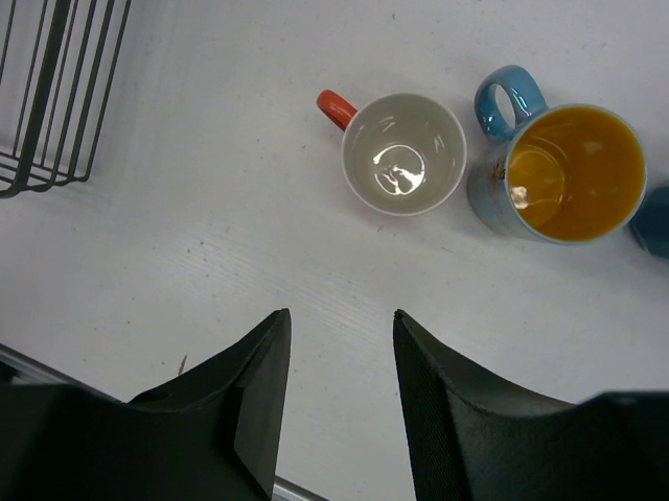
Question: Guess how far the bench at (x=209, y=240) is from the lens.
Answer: It's 39.2 centimeters away.

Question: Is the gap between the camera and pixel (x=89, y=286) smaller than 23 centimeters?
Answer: No

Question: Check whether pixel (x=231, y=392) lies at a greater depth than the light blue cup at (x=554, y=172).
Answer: No

